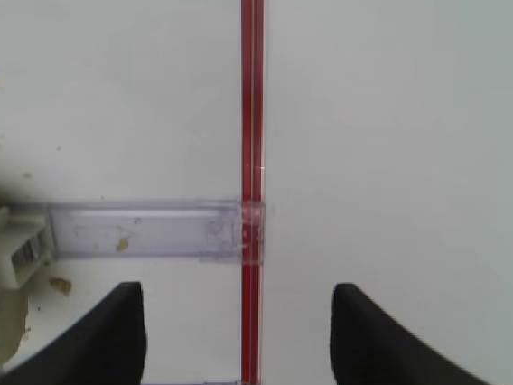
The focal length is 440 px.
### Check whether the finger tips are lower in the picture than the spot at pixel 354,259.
Yes.

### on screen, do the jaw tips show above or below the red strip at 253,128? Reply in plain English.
The jaw tips appear below the red strip at 253,128 in the image.

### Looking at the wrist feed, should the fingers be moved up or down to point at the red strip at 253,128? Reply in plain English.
In the wrist camera frame, the gripper points at the red strip at 253,128 by going up.

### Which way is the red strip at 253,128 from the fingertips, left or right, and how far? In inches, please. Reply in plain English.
The left-right offset of the red strip at 253,128 with respect to the end effector is 0.3 in to the right.

